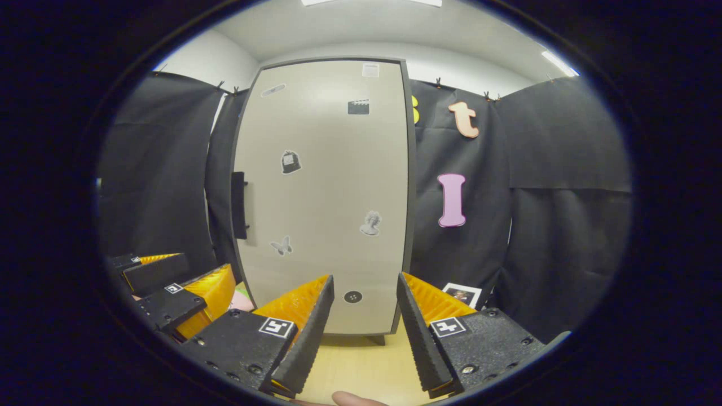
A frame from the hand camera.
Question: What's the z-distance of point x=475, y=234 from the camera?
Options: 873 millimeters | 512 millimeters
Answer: 873 millimeters

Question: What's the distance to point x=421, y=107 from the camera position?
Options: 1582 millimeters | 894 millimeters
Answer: 894 millimeters

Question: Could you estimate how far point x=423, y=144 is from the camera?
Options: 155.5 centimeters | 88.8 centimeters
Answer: 88.8 centimeters

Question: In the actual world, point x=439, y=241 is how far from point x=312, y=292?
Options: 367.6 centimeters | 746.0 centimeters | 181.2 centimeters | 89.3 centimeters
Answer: 89.3 centimeters

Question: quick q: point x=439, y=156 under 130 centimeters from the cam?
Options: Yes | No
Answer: Yes

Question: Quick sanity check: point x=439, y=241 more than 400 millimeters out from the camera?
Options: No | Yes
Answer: Yes

